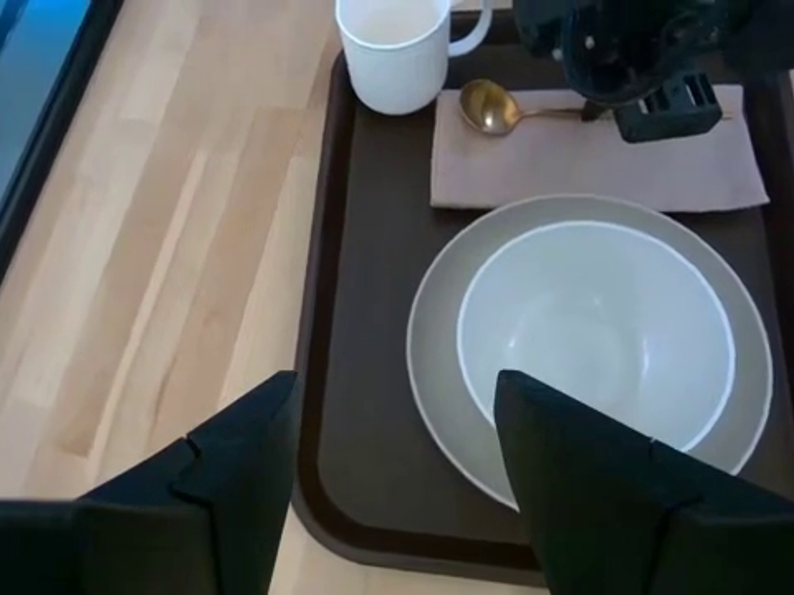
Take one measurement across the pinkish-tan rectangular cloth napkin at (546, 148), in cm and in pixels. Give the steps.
Physical span ≈ 23.9 cm
Endpoints: (434, 148), (751, 148)
Span in pixels = 751 - 434 = 317 px
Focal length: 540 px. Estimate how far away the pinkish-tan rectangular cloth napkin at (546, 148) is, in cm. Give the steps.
Depth = focal length * physical span / span in pixels = 540 * 23.9 / 317 = 40.7 cm
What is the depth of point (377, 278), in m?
0.428
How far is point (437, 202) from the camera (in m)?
0.424
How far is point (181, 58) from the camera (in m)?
0.537
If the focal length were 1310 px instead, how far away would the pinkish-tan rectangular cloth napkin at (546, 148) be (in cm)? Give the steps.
Depth = focal length * physical span / span in pixels = 1310 * 23.9 / 317 = 98.8 cm
